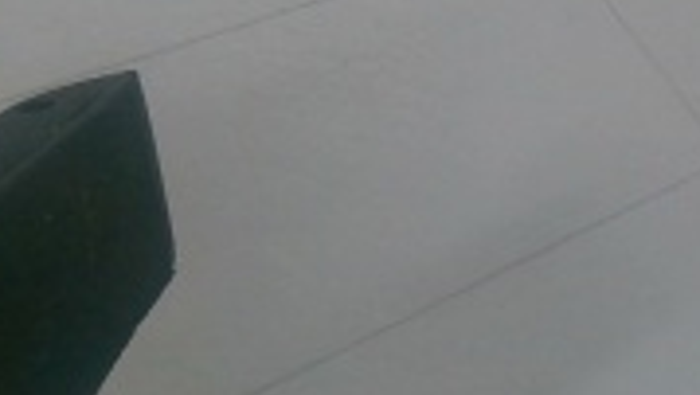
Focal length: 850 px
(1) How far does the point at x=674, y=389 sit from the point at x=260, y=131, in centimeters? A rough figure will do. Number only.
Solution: 12
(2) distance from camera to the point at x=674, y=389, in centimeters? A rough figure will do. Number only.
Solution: 18
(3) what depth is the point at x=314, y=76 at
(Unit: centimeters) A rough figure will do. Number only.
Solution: 22
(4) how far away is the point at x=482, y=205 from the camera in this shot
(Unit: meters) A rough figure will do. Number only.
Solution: 0.21
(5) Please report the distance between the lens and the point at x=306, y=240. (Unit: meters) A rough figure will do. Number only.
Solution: 0.20
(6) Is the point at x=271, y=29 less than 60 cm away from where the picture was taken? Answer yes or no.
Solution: Yes.
